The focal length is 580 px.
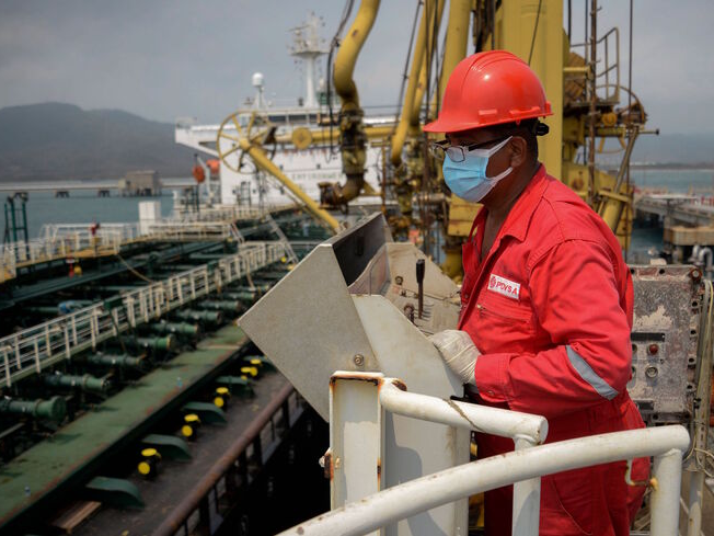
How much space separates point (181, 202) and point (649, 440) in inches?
1493

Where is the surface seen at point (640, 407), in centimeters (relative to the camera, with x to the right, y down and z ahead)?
(147, 72, 292)

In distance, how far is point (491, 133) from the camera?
2000 mm

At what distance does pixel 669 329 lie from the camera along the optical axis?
9.47ft

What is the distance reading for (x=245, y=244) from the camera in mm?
24289

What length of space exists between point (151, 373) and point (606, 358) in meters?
13.2

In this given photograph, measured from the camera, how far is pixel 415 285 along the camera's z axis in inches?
137

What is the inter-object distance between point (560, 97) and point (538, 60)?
0.52m

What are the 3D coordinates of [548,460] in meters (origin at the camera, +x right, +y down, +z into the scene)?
(0.44, 0.45, 1.32)

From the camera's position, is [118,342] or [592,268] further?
[118,342]

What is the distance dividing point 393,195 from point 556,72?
622 inches

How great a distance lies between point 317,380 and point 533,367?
0.74 metres

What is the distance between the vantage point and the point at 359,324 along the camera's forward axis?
1947 mm

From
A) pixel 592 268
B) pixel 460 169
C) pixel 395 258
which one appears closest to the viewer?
pixel 592 268

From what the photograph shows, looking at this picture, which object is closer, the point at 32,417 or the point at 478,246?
the point at 478,246

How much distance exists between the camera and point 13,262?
15986mm

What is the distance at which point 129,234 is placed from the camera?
74.9 ft

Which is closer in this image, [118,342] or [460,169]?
[460,169]

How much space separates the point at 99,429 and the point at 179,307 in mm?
7043

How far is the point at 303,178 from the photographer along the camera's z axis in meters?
40.5

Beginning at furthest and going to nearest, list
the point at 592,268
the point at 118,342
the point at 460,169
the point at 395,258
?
1. the point at 118,342
2. the point at 395,258
3. the point at 460,169
4. the point at 592,268

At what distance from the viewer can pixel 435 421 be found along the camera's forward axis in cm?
156

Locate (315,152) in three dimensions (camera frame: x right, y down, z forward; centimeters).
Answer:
(-277, -786, 3988)
